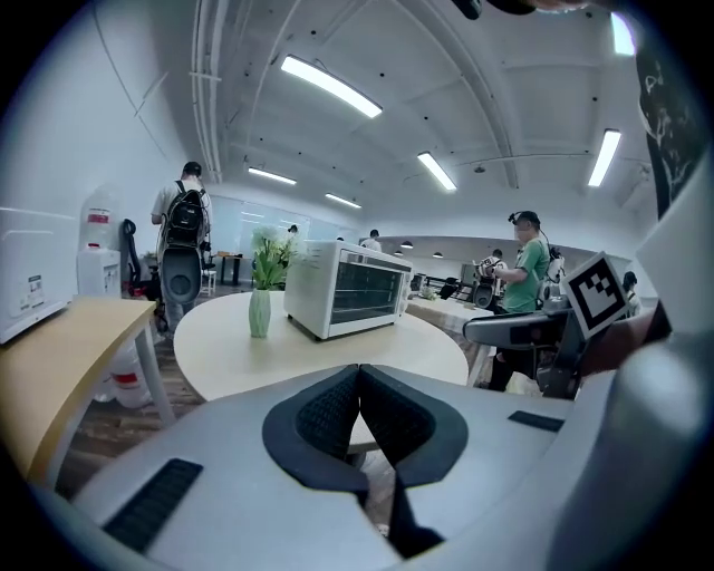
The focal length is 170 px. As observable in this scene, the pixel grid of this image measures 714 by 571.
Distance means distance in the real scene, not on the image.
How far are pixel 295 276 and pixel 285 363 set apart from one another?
28.8cm

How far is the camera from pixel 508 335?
152 millimetres

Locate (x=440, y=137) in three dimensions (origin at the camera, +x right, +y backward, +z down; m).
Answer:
(1.661, -2.638, -3.020)

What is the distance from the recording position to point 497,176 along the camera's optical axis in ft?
10.041

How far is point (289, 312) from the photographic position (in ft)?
1.861

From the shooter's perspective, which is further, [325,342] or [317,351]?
[325,342]

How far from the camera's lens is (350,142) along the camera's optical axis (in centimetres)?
337.5

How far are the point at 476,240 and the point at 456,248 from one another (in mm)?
852

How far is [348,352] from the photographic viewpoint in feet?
1.431

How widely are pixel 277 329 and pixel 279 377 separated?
0.234 meters

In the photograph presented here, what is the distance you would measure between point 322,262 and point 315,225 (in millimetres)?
5623

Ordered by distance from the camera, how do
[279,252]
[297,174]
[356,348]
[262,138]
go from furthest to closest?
[297,174]
[262,138]
[356,348]
[279,252]

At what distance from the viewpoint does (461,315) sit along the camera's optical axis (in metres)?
1.143

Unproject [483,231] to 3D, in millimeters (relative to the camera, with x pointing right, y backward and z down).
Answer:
(3336, -3845, -1415)

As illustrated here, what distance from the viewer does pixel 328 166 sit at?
15.014 ft

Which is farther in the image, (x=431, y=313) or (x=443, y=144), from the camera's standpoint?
(x=443, y=144)

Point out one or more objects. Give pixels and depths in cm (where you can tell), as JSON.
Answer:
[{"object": "person", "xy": [524, 262]}, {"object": "toaster oven", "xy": [347, 287], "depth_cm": 46.6}]

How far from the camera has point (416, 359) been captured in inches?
17.56
